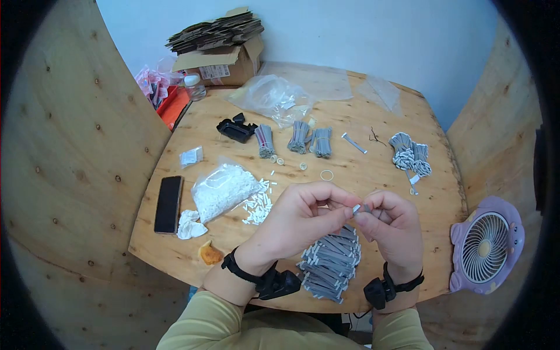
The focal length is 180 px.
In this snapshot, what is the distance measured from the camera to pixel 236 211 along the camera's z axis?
16.17 inches

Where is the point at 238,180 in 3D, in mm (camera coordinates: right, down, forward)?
(-83, 23, 413)

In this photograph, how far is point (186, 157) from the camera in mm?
486

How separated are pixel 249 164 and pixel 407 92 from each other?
0.834 metres

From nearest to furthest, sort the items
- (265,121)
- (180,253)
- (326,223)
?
(326,223) < (180,253) < (265,121)

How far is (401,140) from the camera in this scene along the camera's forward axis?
0.437 m

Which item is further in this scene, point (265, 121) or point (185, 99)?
point (185, 99)

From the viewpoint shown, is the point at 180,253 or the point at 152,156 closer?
the point at 180,253

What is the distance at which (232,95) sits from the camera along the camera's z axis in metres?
0.626

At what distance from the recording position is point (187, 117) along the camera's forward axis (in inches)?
23.47

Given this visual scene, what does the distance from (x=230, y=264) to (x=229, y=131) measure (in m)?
0.413

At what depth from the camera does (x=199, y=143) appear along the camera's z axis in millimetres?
525

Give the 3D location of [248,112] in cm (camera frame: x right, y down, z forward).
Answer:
(-8.2, -18.8, 56.4)

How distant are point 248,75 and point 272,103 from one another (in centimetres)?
20.9

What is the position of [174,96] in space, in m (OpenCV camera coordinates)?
(-0.431, -0.320, 0.643)

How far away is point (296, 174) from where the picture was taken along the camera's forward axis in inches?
17.76

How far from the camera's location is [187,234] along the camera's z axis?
1.239 ft

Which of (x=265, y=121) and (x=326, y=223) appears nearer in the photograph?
(x=326, y=223)

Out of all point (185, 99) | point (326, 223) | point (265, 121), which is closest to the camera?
point (326, 223)

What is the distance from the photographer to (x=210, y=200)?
15.15 inches

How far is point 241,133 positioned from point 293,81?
1.147 ft

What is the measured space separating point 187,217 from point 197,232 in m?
0.043

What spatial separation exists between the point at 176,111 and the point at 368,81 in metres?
0.834
